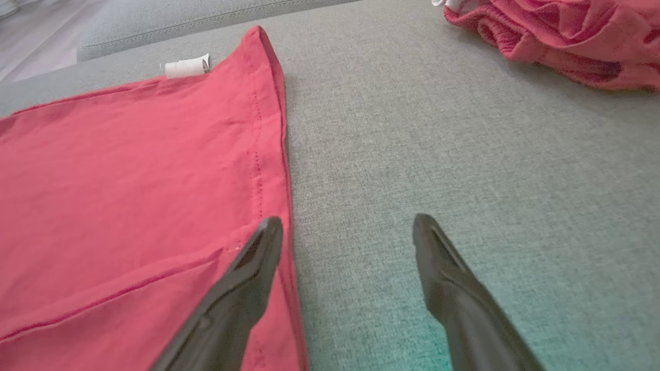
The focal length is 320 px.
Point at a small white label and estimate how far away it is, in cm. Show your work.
Pixel: (186, 66)
Endpoints: (164, 73), (207, 63)
Span in pixels = sqrt((207 - 164)**2 + (73 - 63)**2) = 44 px
Actual span ~ 3.0 cm
Distance = focal length * actual span / span in pixels = 320 * 3.0 / 44 = 21.8 cm
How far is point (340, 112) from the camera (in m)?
0.188
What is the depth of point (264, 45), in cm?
22.3
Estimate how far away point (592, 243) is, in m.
0.125
